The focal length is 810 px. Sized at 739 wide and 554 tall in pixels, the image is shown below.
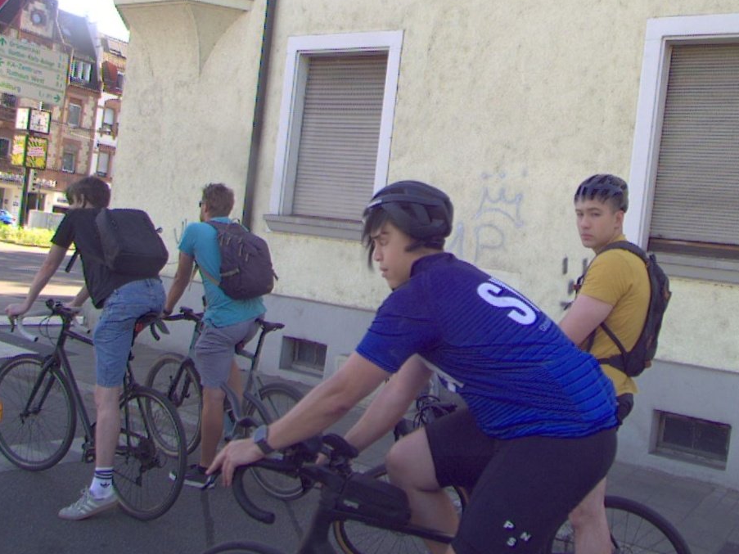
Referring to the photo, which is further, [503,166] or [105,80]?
[105,80]

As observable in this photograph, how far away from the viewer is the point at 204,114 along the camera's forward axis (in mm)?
9734

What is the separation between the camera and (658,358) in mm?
3203

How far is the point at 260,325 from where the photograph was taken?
519 cm

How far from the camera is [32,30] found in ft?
204

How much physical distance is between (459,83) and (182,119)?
152 inches

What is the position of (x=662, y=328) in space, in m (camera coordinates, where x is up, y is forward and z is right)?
(-0.20, 3.20, 1.19)

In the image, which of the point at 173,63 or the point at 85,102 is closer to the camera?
the point at 173,63

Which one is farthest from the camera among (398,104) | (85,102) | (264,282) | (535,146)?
(85,102)

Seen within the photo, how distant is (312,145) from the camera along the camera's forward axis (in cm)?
893

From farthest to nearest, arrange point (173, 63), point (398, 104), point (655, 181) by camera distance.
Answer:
1. point (173, 63)
2. point (398, 104)
3. point (655, 181)

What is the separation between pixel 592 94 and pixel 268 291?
3.55 m

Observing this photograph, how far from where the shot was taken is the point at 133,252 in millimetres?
4383

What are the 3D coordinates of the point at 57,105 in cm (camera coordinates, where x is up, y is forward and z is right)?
(227, 1139, -425)

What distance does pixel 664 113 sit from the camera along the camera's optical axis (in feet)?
22.0

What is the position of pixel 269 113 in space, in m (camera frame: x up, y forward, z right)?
(1.76, 9.08, -1.09)

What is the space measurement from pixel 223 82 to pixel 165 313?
5.59 meters

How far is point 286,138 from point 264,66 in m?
0.82

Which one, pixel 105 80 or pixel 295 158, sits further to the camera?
pixel 105 80

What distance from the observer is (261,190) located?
359 inches

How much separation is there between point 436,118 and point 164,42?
3.99 metres

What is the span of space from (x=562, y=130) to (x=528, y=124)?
0.35m

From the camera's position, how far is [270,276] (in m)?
5.07
